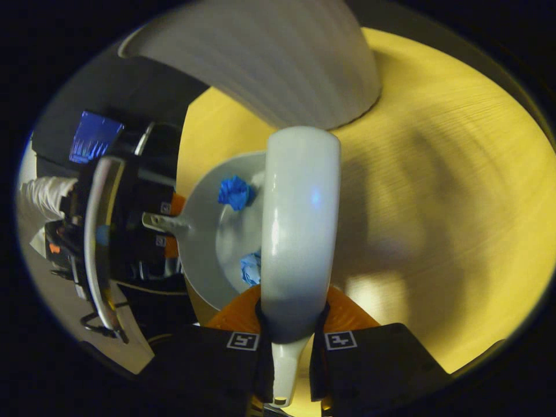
Q1. Tell me the distance between the camera and point (269, 281).
A1. It's about 91 mm away.

Q2. Could you estimate how far point (296, 273) is from the camera?
A2. I'd say 86 mm.

Q3. What's the depth of point (398, 245) in this frame?
A3. It's about 150 mm away.

Q4. Distance between point (398, 229) and point (280, 163) please
A4. It comes to 141 mm.

Q5. Which of point (280, 163) and point (398, 229) is the camera farther from?
A5. Looks like point (398, 229).

Q6. Depth to point (293, 206), please.
A6. Roughly 85 mm.

Q7. Could you estimate how far point (274, 210) is from the camera?
A7. Around 89 mm.

Q8. how far away is point (293, 206) from point (269, 281)
A8. Around 47 mm, point to point.

